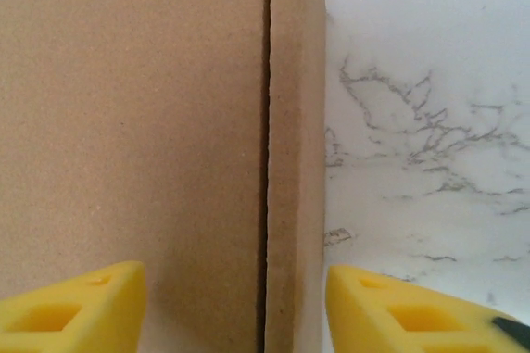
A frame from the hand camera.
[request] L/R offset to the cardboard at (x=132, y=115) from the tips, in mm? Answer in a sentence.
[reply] To be in line with the cardboard at (x=132, y=115), the fingertips should slide 30mm to the left.
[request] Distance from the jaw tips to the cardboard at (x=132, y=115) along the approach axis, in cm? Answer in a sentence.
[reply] Counting only the direction the gripper points, the cardboard at (x=132, y=115) is ahead of the jaw tips by 3cm.
